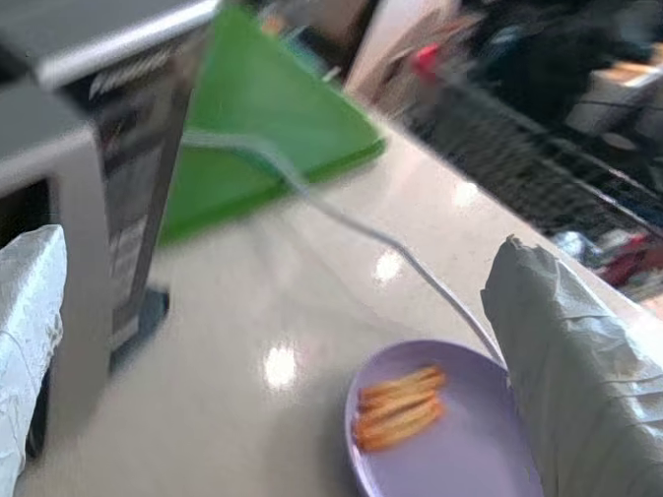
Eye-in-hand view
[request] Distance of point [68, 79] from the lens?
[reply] 20.8 cm.
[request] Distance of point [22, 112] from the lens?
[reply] 18.5 cm.
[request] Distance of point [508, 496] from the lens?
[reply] 52.7 cm.
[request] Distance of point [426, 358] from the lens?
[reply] 56.5 cm.
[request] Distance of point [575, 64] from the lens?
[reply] 110.8 cm.
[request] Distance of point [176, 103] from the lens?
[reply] 28.2 cm.
